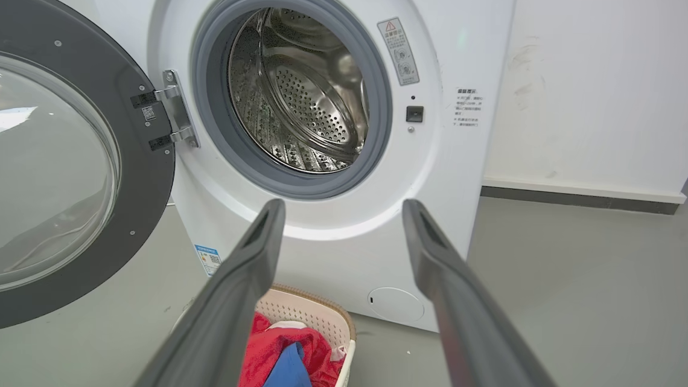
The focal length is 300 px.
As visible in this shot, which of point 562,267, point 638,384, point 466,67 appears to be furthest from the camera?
point 562,267

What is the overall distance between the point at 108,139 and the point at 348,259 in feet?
1.452

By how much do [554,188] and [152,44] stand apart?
1137mm

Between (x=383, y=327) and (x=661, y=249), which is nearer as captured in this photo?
(x=383, y=327)

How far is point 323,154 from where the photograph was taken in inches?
34.95

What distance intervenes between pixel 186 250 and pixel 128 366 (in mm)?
372

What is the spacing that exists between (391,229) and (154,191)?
1.382 ft

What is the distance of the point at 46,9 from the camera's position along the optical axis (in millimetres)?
347

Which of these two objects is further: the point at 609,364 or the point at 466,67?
the point at 609,364

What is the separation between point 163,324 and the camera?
28.14 inches

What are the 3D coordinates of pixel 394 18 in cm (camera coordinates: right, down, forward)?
(6.0, -21.1, 35.6)

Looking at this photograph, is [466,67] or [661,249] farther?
[661,249]

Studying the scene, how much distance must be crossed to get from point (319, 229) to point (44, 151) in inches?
16.75

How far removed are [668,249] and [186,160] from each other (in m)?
1.250

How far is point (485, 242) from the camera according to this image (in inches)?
35.21

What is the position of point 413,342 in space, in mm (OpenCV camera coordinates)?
(149, 319, 644)

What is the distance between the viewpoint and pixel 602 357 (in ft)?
1.928

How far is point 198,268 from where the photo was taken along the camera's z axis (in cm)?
86.9

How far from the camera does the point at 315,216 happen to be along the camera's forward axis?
0.568 m

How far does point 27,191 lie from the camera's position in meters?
0.384

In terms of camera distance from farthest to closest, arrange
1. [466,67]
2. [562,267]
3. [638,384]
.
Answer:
[562,267]
[638,384]
[466,67]

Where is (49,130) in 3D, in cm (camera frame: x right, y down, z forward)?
(-39.6, -8.4, 38.1)

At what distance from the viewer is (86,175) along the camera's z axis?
0.430m
